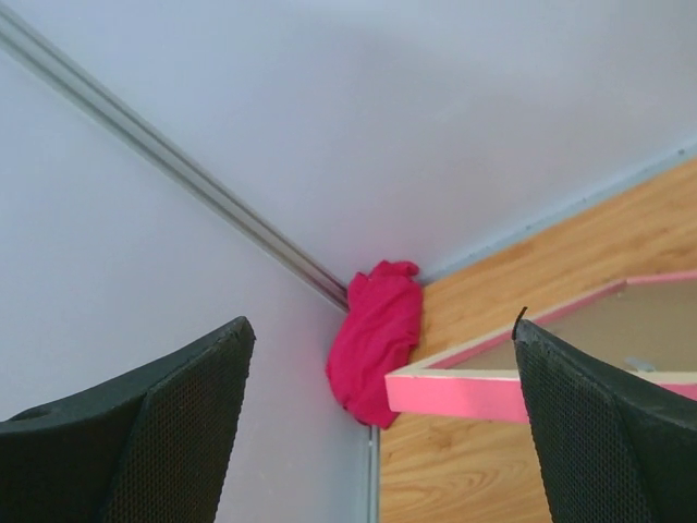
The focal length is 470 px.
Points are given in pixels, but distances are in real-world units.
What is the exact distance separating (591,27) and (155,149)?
578 millimetres

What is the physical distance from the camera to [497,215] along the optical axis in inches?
28.35

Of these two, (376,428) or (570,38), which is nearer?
(570,38)

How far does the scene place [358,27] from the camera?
553 mm

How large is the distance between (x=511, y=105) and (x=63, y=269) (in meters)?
0.559

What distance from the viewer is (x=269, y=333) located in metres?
0.701

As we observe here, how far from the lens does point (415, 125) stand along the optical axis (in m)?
0.632

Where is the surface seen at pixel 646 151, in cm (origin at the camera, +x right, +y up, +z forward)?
(41.6, 15.3, 62.3)

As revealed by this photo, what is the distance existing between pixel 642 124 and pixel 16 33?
782 millimetres

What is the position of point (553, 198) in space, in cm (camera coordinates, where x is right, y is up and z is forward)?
(31.1, 9.5, 69.0)

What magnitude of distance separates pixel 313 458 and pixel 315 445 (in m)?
0.019

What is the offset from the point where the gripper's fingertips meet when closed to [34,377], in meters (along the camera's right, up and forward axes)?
(-0.297, -0.086, 0.298)

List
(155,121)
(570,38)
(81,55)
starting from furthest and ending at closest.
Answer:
(155,121), (81,55), (570,38)

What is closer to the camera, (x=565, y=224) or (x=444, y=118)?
(x=444, y=118)

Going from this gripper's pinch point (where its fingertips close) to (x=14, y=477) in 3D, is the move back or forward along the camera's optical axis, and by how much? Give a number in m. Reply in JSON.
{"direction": "back", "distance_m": 0.091}

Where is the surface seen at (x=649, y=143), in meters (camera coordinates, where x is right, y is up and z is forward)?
(0.413, 0.162, 0.612)

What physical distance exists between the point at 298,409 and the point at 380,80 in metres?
0.462

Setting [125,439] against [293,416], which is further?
[293,416]

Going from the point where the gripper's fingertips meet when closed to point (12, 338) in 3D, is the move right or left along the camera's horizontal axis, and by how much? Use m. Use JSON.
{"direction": "left", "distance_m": 0.317}

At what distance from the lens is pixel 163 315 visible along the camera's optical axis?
580 mm

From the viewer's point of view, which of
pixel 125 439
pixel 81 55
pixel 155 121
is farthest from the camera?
pixel 155 121

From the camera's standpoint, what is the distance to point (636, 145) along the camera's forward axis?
617mm

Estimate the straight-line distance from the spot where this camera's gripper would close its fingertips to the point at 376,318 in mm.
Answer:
605

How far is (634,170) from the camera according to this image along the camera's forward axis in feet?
2.085

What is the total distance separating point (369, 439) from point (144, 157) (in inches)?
20.30

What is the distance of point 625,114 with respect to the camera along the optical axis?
1.937 ft

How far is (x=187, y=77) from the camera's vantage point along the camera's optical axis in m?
0.614
